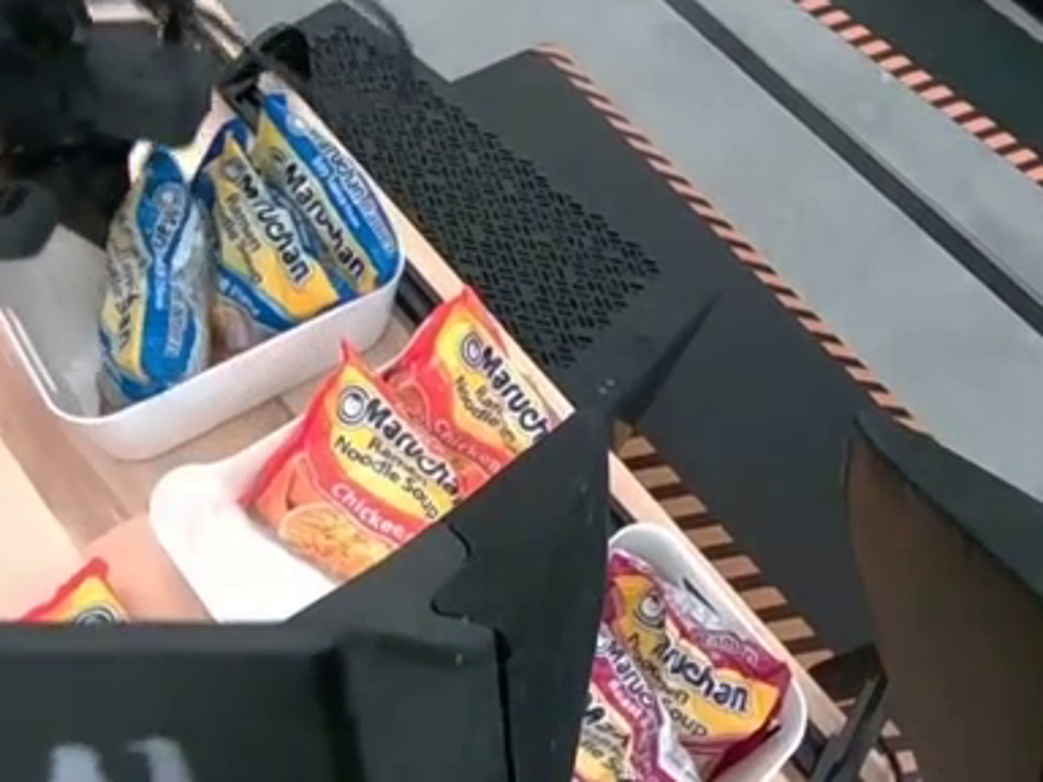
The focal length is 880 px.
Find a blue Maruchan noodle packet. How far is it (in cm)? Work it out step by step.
Pixel: (305, 164)
Edges: (296, 211), (357, 166)
Size in the image = sqrt((357 - 296)^2 + (211 - 166)^2) = 76 px
Actual size: about 4.3 cm
Depth = focal length * actual size / size in the image = 880 * 4.3 / 76 = 49.8 cm
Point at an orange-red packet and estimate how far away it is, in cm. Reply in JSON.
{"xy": [354, 484], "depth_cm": 46.1}
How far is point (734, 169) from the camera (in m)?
1.92
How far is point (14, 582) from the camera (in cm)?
45.6
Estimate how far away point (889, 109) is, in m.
2.15
